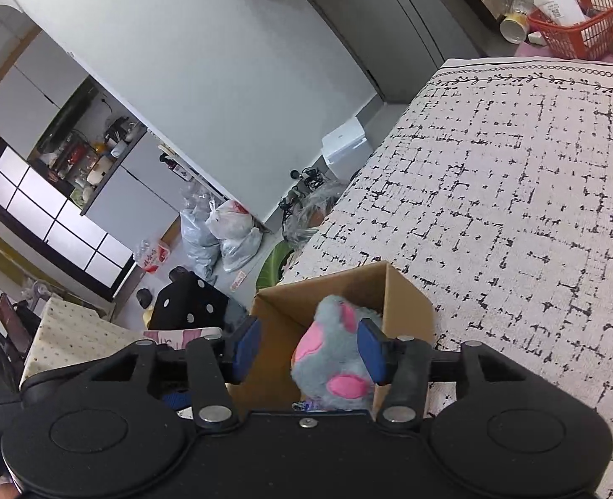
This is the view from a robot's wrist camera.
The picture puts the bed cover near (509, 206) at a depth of 273 millimetres.
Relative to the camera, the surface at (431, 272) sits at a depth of 298 millimetres.
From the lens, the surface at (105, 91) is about 2047 millimetres away.
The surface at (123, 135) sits 2005 millimetres from the camera.
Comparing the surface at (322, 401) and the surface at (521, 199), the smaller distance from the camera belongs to the surface at (322, 401).
